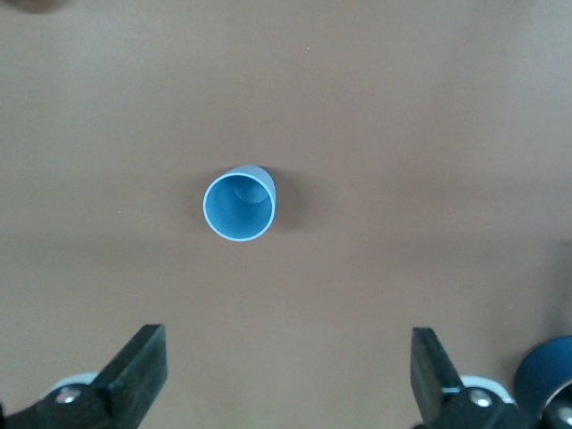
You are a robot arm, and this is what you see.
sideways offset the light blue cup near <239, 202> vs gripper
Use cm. left 9.3
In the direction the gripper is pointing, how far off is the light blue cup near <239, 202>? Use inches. 15.5
